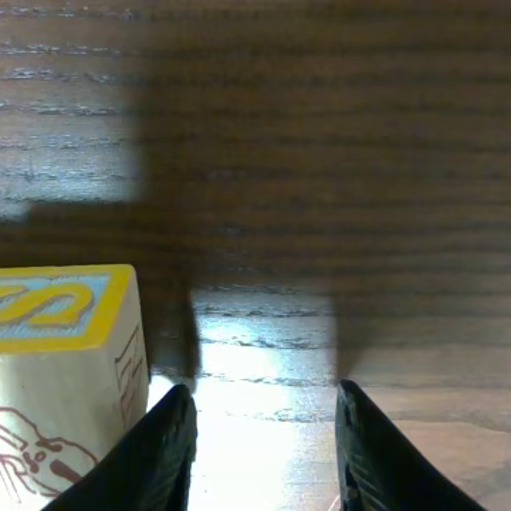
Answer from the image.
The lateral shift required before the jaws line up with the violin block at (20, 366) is 3 centimetres left.
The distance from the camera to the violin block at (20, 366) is 7 centimetres.
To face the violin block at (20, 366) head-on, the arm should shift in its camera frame up.
